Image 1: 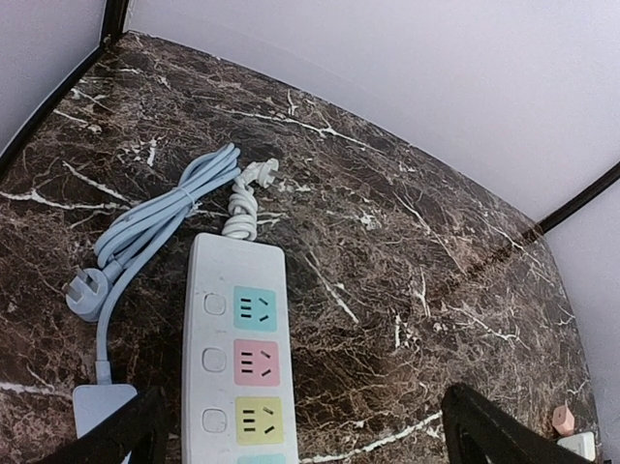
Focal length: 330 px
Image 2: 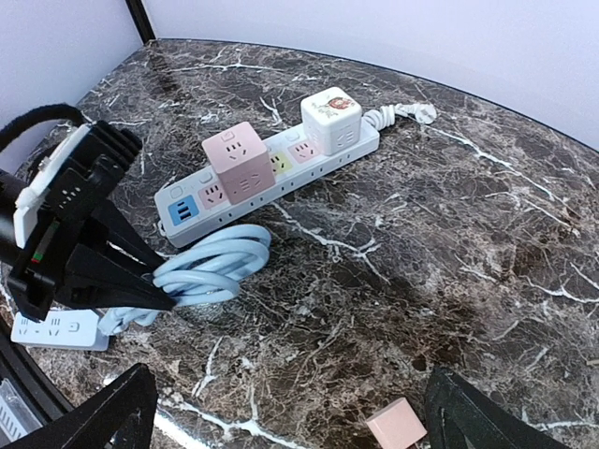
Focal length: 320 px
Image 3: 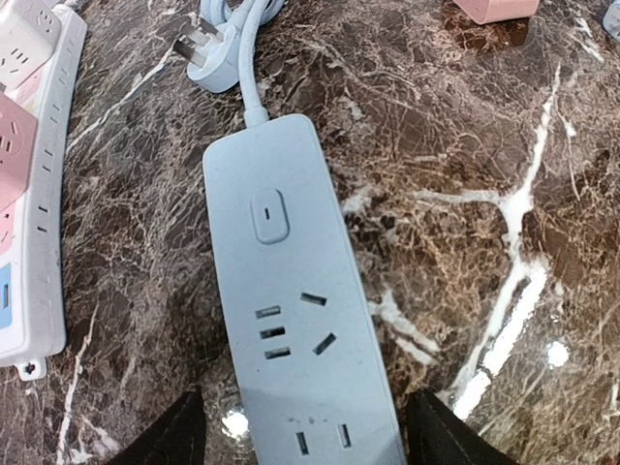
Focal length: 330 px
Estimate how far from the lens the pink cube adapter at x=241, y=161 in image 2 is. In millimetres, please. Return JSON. {"value_mm": 322}
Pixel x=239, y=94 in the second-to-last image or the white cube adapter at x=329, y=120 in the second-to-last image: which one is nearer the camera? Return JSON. {"value": "white cube adapter at x=329, y=120 in the second-to-last image"}
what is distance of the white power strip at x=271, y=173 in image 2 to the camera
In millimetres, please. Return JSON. {"value_mm": 358}
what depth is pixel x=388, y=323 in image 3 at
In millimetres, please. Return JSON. {"value_mm": 115}
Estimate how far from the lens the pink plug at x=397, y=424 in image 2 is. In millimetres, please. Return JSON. {"value_mm": 236}
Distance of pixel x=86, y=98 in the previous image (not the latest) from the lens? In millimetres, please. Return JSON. {"value_mm": 608}
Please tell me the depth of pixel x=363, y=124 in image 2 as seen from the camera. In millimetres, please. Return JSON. {"value_mm": 407}
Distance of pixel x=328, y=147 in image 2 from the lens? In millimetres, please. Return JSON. {"value_mm": 372}
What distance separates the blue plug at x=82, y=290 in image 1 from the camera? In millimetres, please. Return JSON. {"value_mm": 197}
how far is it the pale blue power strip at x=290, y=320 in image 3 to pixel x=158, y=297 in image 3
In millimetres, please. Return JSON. {"value_mm": 75}
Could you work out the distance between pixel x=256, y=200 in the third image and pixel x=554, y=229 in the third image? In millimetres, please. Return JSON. {"value_mm": 119}
